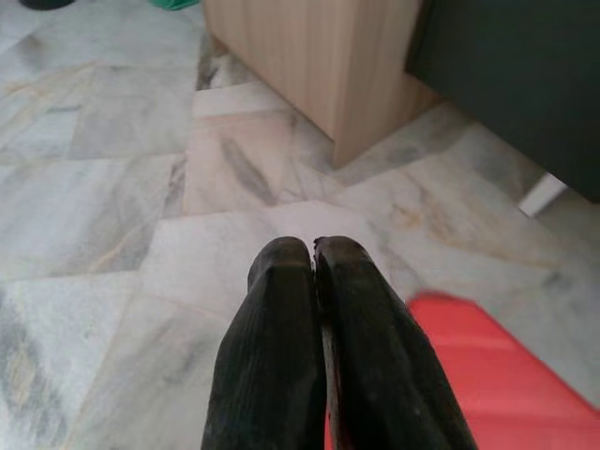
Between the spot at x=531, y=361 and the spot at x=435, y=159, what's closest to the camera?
the spot at x=531, y=361

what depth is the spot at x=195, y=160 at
approximately 96.2 cm

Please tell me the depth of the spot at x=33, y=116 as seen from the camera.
approximately 104.8 cm

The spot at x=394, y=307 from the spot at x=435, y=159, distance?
approximately 96.1 cm

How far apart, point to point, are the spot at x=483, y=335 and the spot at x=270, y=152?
approximately 74.5 cm

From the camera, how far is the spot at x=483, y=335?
approximately 31.7 cm

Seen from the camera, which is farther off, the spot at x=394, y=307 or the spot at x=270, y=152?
the spot at x=270, y=152

